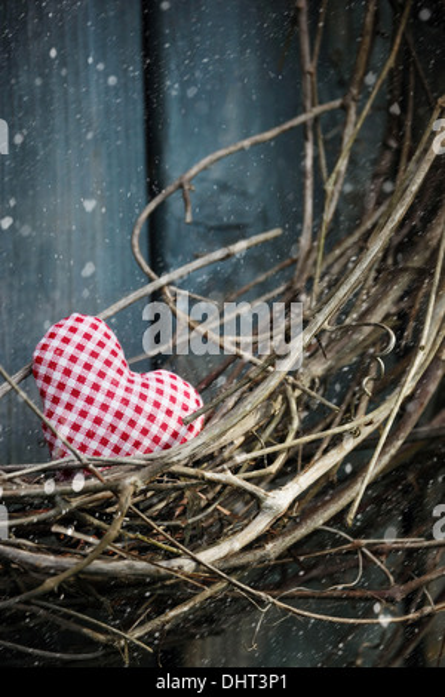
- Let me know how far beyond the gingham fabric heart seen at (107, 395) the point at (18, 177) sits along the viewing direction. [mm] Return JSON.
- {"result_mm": 95}
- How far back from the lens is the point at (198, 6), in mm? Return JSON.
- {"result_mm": 766}
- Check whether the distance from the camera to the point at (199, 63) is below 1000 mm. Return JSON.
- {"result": true}
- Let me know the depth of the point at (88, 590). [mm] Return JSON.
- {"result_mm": 596}
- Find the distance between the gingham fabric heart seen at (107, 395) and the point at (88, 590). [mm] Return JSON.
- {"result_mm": 77}
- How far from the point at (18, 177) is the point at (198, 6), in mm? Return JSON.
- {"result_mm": 138}
